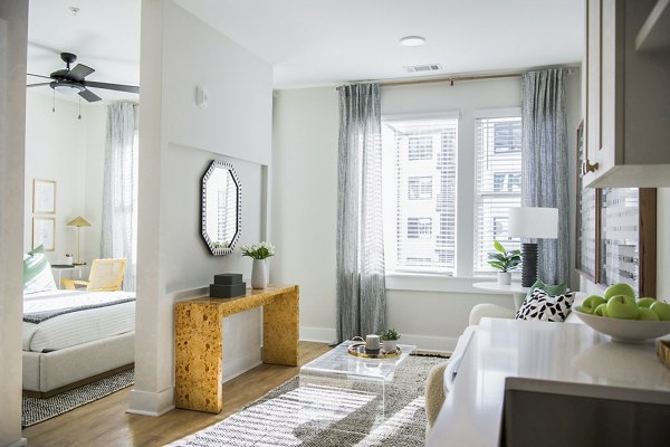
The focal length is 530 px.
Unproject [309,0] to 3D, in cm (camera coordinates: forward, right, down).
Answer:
(352, -17, -147)

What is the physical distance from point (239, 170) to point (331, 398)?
206 cm

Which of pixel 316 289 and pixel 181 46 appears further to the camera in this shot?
pixel 316 289

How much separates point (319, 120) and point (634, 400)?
15.9 feet

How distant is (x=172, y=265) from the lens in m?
3.71

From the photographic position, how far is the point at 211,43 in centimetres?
405

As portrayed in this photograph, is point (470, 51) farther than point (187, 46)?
Yes

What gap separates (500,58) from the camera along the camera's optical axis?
4738mm

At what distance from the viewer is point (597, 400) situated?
1262 mm

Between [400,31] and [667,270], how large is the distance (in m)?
2.65

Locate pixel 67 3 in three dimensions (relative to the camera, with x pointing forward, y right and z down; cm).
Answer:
(371, -186, -153)

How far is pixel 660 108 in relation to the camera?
127 centimetres

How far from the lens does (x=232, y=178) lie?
175 inches

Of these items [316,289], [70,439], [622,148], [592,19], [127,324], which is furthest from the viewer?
[316,289]

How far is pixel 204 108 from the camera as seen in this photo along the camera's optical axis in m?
3.96

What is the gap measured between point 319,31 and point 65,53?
231 cm

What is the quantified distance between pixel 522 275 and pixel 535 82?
1.80 m

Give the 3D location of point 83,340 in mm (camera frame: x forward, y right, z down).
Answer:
(4043, -1906, 883)

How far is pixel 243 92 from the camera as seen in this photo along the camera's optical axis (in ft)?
14.9

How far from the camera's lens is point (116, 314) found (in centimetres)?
441

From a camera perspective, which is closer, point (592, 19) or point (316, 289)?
point (592, 19)

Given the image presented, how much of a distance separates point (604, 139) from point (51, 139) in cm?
656

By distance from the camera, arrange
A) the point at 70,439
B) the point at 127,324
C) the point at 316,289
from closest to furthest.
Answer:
1. the point at 70,439
2. the point at 127,324
3. the point at 316,289
